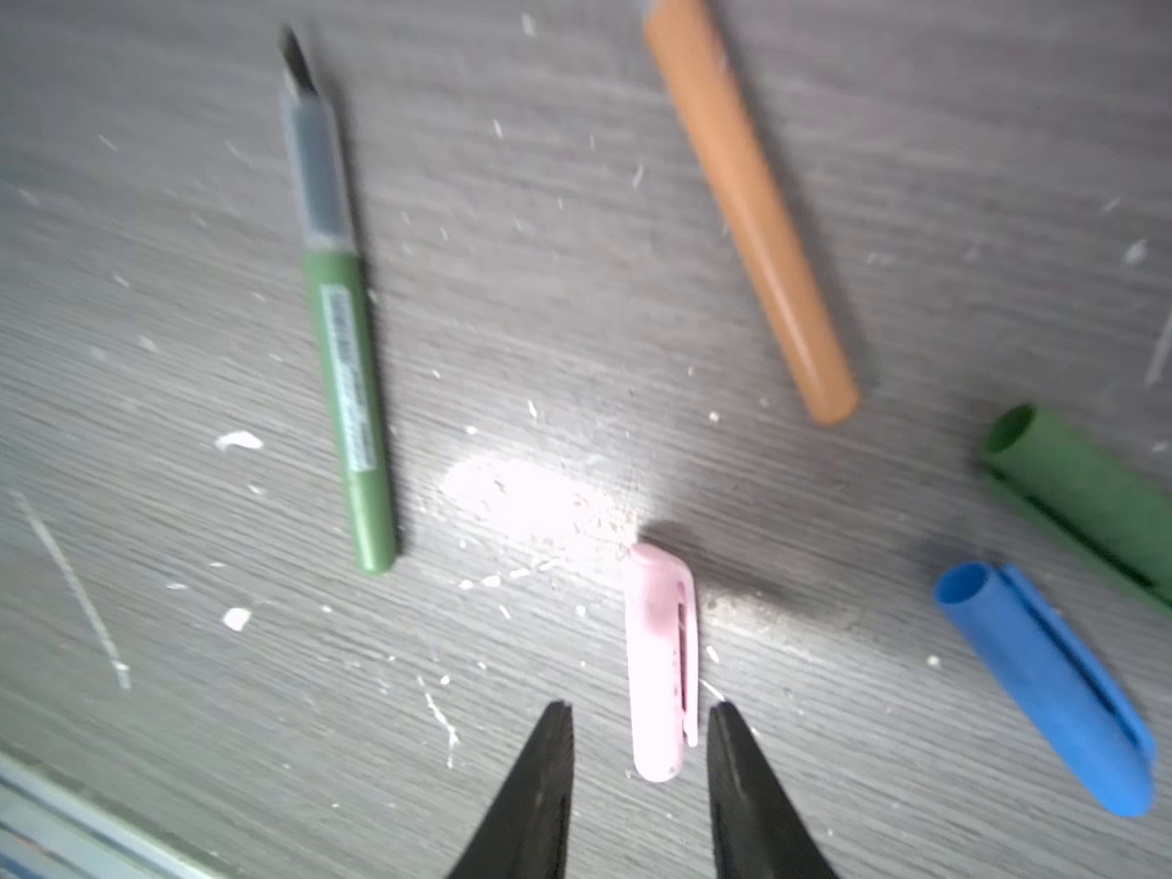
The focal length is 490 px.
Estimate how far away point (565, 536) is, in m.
0.130
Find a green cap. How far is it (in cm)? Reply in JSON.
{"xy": [1126, 526], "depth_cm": 9.1}
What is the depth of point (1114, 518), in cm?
9.1
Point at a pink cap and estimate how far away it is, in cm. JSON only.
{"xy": [662, 630], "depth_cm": 12.2}
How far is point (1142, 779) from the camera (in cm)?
10.1
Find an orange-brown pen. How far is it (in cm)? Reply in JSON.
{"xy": [682, 34], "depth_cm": 9.0}
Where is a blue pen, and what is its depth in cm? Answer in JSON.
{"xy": [1052, 675], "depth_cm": 10.0}
